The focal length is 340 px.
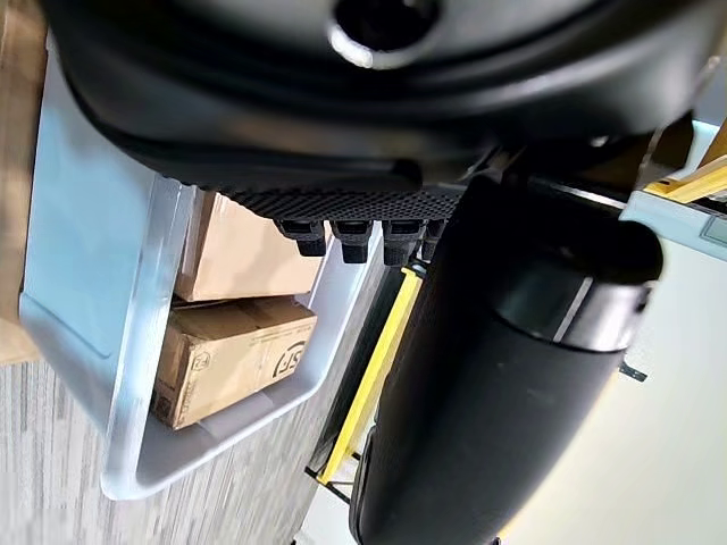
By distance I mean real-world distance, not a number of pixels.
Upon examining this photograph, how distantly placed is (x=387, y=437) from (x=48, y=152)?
0.55m

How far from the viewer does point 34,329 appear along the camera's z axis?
44.2 cm

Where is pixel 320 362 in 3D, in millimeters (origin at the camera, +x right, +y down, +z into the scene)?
(-118, 150, 696)

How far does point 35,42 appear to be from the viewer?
0.38 metres

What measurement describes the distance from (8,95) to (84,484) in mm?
923

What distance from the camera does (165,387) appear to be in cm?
44.3

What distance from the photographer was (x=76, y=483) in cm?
85.1

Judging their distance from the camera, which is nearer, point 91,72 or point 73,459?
point 91,72

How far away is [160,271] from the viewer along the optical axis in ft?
0.97

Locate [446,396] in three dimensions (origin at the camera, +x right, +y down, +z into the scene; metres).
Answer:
(0.011, 0.018, 0.056)

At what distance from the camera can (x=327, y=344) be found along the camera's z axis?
690mm

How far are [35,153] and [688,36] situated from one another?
612 millimetres

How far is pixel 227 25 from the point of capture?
4.1cm

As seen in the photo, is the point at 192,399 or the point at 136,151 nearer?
the point at 136,151

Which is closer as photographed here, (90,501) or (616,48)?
(616,48)

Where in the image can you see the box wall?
[101, 285]

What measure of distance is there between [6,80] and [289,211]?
21.76 inches

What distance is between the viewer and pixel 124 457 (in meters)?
0.34
